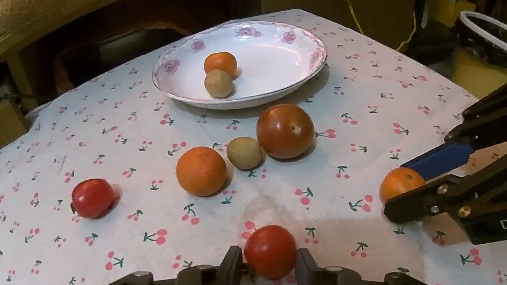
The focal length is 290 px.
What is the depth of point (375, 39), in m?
0.57
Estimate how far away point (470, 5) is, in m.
0.77
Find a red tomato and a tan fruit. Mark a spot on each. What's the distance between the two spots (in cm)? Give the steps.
Red tomato: at (271, 247), depth ~ 14.7 cm
Tan fruit: at (245, 154), depth ~ 20.9 cm
Difference across the image ~ 5.7 cm
Depth difference = 20.9 - 14.7 = 6.2 cm
Distance = sqrt(difference across the image**2 + depth difference**2) = sqrt(5.7**2 + 6.2**2) = 8.4 cm
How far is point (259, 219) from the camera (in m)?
0.19
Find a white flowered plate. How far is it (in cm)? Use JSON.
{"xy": [278, 57], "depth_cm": 31.6}
